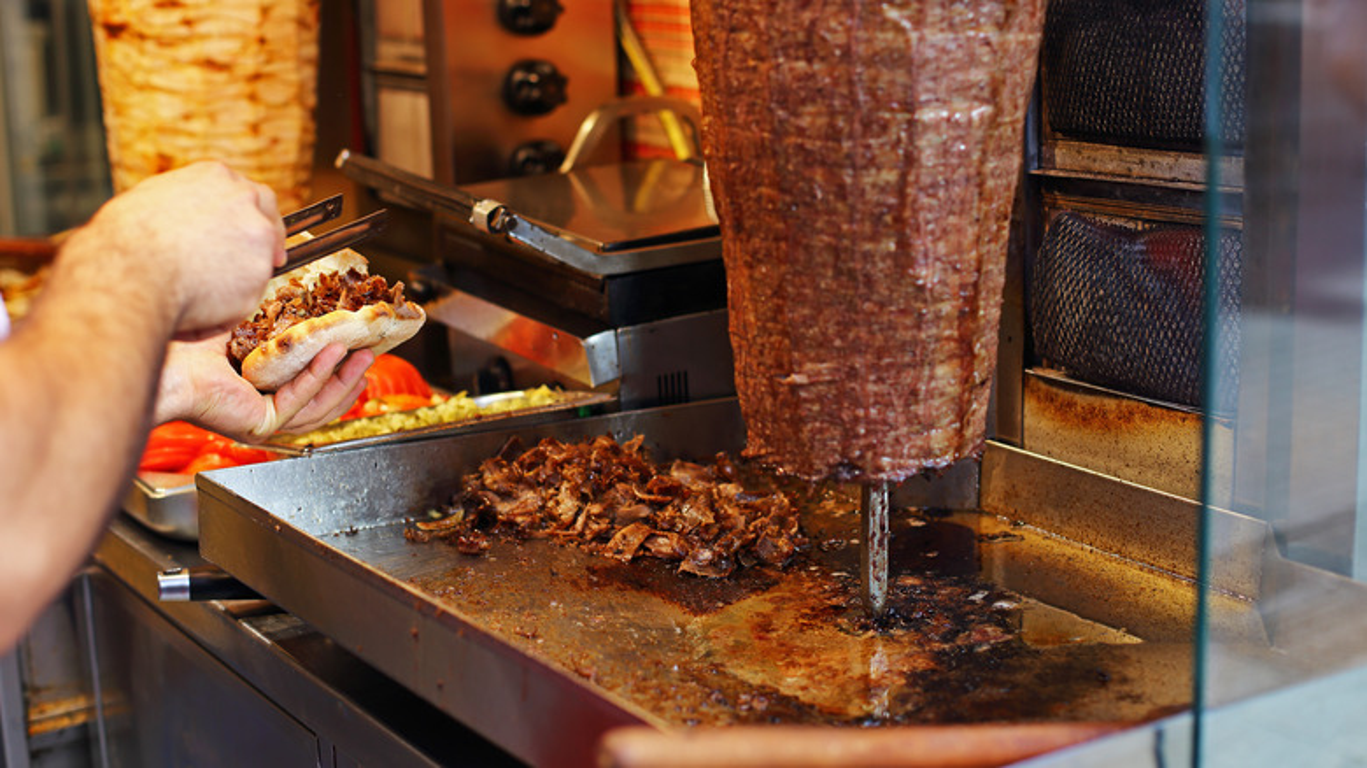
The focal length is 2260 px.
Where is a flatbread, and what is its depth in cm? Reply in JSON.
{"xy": [328, 327], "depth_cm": 163.8}
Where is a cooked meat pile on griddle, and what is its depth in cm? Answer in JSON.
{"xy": [619, 505], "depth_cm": 176.0}
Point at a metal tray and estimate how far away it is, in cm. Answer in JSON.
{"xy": [183, 497], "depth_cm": 195.5}
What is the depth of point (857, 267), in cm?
140.4
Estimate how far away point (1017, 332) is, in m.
1.741
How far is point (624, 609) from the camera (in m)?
1.617
